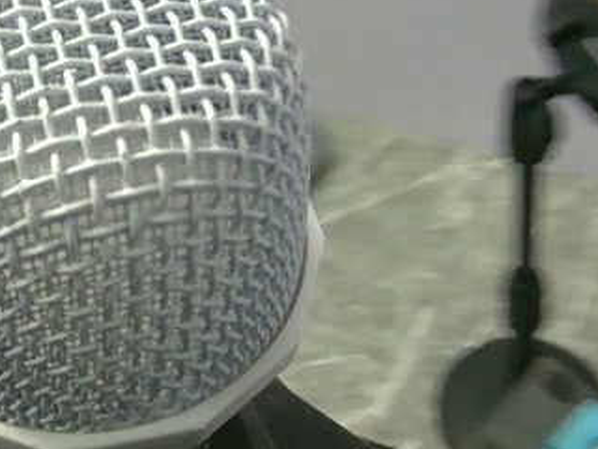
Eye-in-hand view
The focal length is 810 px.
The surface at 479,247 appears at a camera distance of 68 cm.
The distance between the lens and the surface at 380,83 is 76 cm.
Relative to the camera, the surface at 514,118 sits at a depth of 38 cm.
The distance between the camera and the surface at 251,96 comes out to 7 cm.
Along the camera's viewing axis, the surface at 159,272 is 7 cm out.
